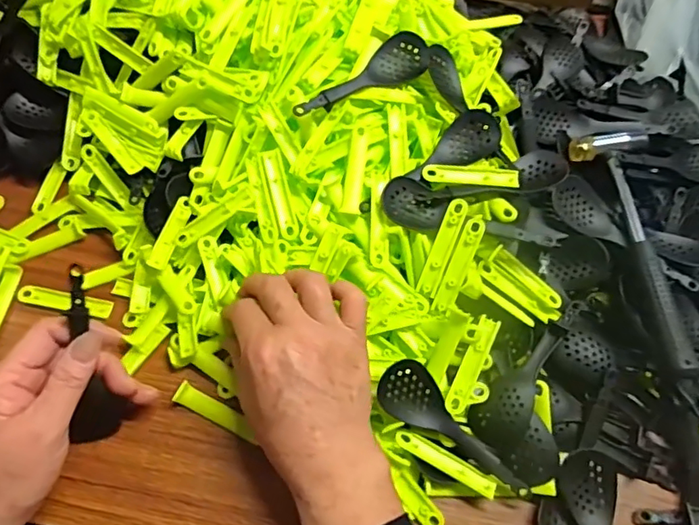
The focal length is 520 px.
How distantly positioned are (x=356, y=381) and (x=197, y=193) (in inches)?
8.53

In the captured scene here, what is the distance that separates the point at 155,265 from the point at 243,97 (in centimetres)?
15.4

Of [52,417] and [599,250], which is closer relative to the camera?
[52,417]

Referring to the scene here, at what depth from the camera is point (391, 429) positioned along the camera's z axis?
0.374 m

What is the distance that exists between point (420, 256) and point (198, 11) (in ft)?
0.946

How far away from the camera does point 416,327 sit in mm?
388

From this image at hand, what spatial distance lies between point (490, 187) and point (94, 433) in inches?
13.80

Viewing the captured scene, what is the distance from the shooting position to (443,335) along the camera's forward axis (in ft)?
1.276

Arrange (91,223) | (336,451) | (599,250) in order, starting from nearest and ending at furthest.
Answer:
(336,451)
(599,250)
(91,223)

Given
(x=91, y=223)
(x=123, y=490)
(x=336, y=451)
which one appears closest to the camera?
(x=336, y=451)

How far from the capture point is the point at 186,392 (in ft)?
1.284

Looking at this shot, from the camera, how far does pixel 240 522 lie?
36.4cm

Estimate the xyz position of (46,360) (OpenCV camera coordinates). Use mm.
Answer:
(-200, 65, 346)

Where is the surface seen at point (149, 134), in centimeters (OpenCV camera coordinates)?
(-17.2, -11.0, 45.2)

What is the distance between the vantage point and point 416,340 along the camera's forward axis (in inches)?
15.25

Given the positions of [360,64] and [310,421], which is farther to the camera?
[360,64]

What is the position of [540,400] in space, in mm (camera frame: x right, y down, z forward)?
(137, 99, 376)

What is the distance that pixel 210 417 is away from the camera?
389 mm

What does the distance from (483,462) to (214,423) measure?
19.6 centimetres

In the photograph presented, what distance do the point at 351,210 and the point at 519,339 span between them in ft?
0.534

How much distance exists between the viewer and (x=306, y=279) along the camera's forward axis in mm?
369

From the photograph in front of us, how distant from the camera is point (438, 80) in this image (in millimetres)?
441

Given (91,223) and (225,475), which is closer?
(225,475)
